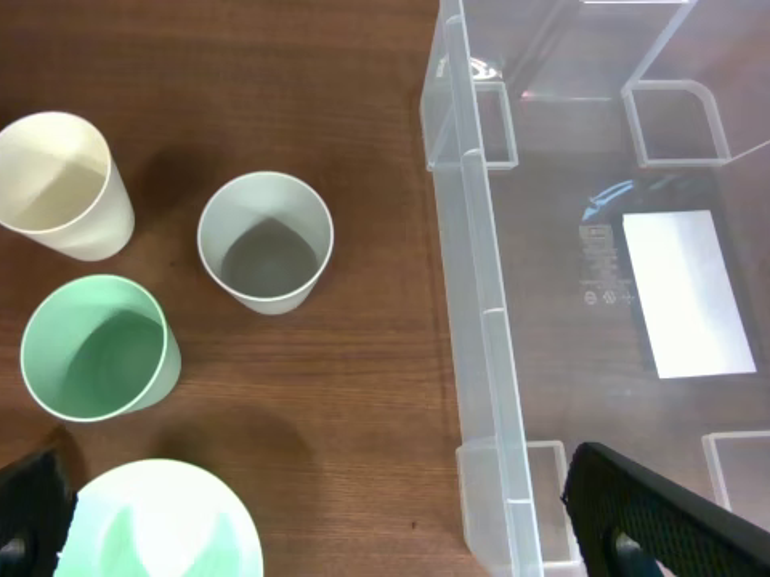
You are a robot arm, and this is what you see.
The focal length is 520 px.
A person stands in front of the camera, facing it. Which of their hands, right or left, is farther from the white cup near <267, 223>?
(A) right
(B) left
=> (B) left
A point further along the ray from the mint green plastic cup near <100, 355> past the white cup near <267, 223> lies on which side of the white cup near <267, 223>, left or right?
(A) right
(B) left
=> (A) right
If a scanner read this picture from top to bottom, which of the white cup near <267, 223> or the mint green plastic cup near <100, 355> would get scanned last?
(A) the white cup
(B) the mint green plastic cup
=> (B) the mint green plastic cup
